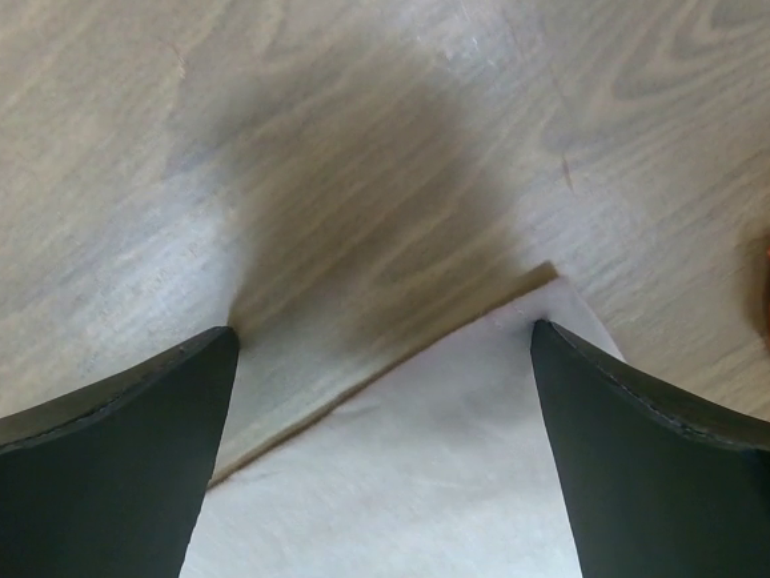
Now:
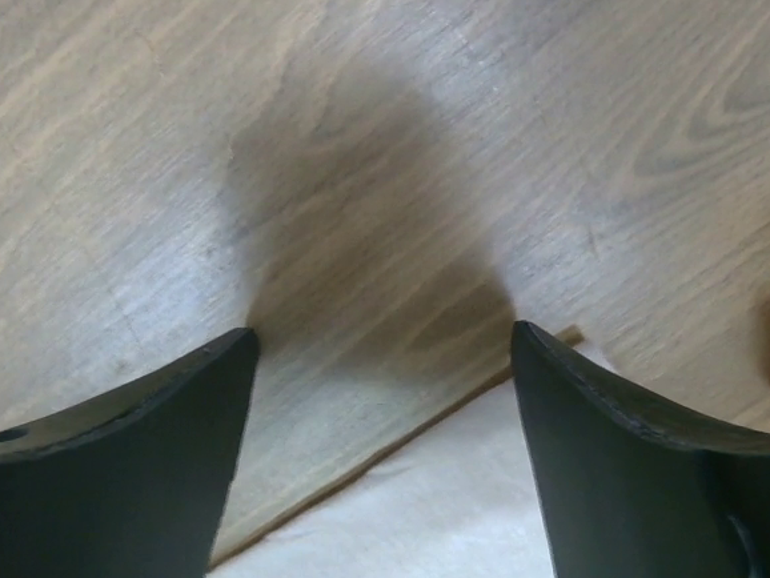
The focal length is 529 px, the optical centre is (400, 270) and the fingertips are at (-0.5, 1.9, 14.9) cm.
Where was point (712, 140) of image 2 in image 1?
[697, 60]
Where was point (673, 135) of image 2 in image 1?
[655, 54]
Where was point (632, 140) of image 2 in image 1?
[610, 59]
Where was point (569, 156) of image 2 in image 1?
[541, 76]
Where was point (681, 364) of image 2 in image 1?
[660, 305]
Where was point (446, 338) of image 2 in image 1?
[412, 273]
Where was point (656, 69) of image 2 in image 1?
out of view
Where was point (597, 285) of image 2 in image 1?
[572, 218]
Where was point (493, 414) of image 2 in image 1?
[464, 356]
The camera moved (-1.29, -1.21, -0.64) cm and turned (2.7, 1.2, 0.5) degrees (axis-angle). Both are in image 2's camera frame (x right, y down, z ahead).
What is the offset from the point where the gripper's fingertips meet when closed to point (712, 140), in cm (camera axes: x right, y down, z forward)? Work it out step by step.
Match in image 1: (697, 60)
Lens distortion: small
Corrected for the turn = (697, 60) rotated by (-2.7, -1.2, -0.5) degrees = (676, 88)
Parallax in y = 88 − 140 = -52 px
Pixels from centre = 88 − 270 = -182 px
Depth = (focal length × move down − pixels from centre × move ahead) / parallax = (529 × (-1.21) − (-182) × (-0.64)) / (-52) = (-640.09 − 116.48) / (-52) = -756.57 / (-52) = 14.5 cm
Right of the camera = (x − centre x) × depth / focal length = (712 − 400) × 14.5 / 529 = 8.6 cm
Down from the camera = (y − centre y) × depth / focal length = (140 − 270) × 14.5 / 529 = -3.6 cm
Offset = (right, down, depth) − fingertips = (8.6, -3.6, 14.5) − (-0.5, 1.9, 14.9) = (9.1, -5.5, -0.4) cm
Is that point where the fingertips would close? no
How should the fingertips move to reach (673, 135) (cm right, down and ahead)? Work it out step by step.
Match in image 1: (655, 54)
Lens distortion: small
Corrected for the turn = (655, 54) rotated by (-2.7, -1.2, -0.5) degrees = (635, 82)
Parallax in y = 82 − 135 = -53 px
Pixels from centre = 82 − 270 = -188 px
Depth = (focal length × move down − pixels from centre × move ahead) / parallax = (529 × (-1.21) − (-188) × (-0.64)) / (-53) = (-640.09 − 120.32) / (-53) = -760.41 / (-53) = 14.3 cm
Right of the camera = (x − centre x) × depth / focal length = (673 − 400) × 14.3 / 529 = 7.4 cm
Down from the camera = (y − centre y) × depth / focal length = (135 − 270) × 14.3 / 529 = -3.6 cm
Offset = (right, down, depth) − fingertips = (7.4, -3.6, 14.3) − (-0.5, 1.9, 14.9) = (7.9, -5.5, -0.6) cm
Is that point where the fingertips would close? no
